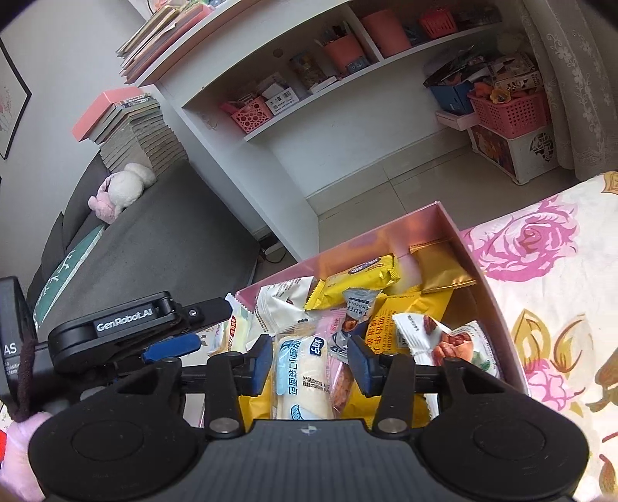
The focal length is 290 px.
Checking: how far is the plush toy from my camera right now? Close to 64.9 centimeters.
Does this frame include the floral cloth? Yes
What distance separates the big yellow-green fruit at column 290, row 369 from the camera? The camera can't see the big yellow-green fruit from here.
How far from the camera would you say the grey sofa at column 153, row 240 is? Roughly 67.1 centimeters.
